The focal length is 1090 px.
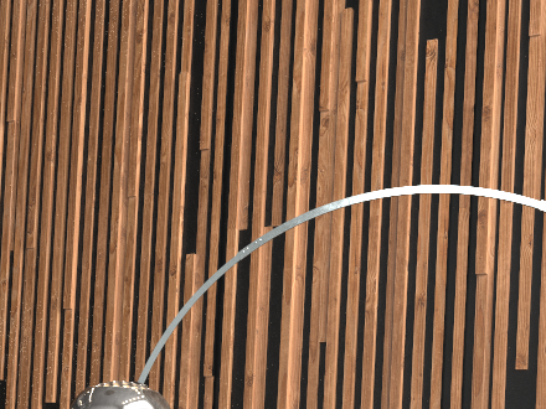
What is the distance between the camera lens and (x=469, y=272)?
447cm

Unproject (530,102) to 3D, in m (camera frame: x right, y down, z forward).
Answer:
(1.01, -0.38, 4.54)

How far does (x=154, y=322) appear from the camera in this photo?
505cm

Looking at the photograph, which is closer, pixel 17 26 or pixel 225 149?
pixel 225 149

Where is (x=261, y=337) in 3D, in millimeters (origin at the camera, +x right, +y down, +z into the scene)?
(-50, 573, 4794)

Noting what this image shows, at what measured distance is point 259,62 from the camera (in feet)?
17.0

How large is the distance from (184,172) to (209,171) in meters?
0.13

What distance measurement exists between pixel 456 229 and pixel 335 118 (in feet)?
2.49

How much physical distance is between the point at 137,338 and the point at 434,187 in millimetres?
2201

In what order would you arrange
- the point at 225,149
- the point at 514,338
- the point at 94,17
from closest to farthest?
the point at 514,338, the point at 225,149, the point at 94,17

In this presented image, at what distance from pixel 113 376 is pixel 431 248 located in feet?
5.29

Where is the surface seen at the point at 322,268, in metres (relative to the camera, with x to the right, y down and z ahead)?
(0.21, 0.27, 4.75)

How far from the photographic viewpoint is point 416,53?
4.82 meters

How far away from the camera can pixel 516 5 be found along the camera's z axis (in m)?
4.67

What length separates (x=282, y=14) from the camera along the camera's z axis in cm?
518

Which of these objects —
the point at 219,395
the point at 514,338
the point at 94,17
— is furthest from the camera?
the point at 94,17

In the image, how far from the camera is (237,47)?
5.22 meters

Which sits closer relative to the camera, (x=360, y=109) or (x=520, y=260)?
(x=520, y=260)

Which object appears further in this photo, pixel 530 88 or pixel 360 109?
pixel 360 109

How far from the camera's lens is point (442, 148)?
15.3 feet

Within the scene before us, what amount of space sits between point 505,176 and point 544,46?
523mm

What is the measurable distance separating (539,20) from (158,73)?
1.77 m

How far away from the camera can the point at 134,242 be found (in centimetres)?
523
